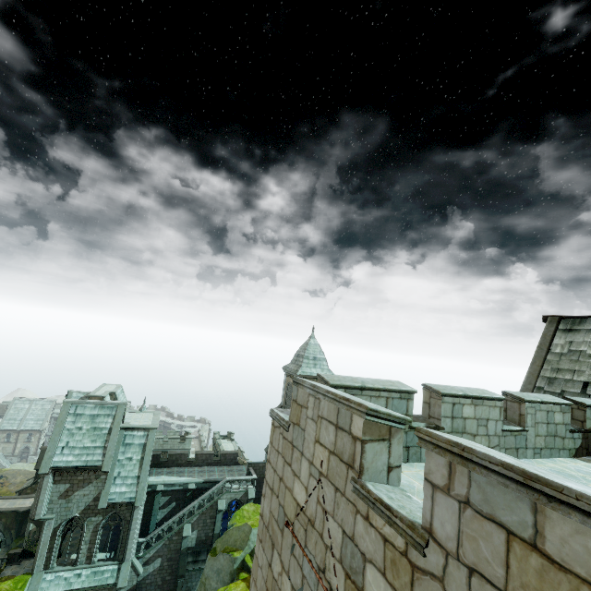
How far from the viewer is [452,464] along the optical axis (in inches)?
94.4

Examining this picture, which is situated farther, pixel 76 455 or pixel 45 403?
pixel 45 403

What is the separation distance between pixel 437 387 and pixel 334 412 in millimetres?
4961

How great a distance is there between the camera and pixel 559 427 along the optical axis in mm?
9094

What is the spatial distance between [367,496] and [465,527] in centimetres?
117

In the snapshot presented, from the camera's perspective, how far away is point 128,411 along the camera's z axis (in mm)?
36312

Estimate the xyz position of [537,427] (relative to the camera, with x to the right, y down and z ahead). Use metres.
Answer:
(7.15, 3.88, 8.72)

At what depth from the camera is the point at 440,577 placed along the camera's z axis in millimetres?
2322

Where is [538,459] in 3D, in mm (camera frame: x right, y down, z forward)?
(7031, 4737, 8539)

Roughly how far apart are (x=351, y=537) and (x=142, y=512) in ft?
116

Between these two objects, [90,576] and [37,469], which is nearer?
[90,576]

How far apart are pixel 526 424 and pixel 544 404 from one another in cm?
108

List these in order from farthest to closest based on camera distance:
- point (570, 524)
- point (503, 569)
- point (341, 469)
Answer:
point (341, 469) → point (503, 569) → point (570, 524)

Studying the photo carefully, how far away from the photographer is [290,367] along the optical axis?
133 ft

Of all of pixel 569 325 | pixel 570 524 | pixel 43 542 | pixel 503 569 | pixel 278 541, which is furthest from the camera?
pixel 43 542

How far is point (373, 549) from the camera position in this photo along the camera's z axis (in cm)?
303

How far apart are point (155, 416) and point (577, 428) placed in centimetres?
3806

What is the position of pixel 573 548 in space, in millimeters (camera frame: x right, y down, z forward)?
(1554, 1415, 1649)

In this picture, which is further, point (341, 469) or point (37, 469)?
point (37, 469)

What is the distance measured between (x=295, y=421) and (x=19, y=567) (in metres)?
40.5

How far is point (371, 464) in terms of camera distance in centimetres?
349

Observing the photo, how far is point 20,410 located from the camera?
71875 millimetres

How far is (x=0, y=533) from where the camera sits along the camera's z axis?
45.6 meters
